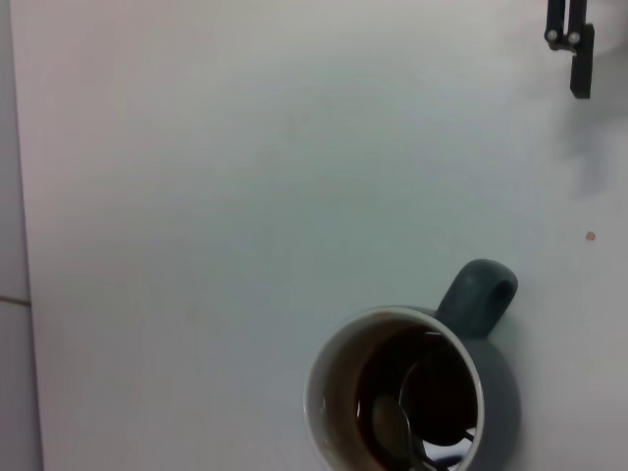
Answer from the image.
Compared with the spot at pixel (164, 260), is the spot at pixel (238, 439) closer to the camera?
Yep
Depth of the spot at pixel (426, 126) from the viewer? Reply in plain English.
Roughly 368 millimeters.
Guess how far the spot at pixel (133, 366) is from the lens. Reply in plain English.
Approximately 412 millimeters.
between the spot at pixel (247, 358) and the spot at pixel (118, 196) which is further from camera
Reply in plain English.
I'd go with the spot at pixel (118, 196).
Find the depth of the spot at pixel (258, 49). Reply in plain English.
Around 438 millimeters.
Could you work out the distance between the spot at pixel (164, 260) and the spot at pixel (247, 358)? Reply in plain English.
roughly 100 millimeters
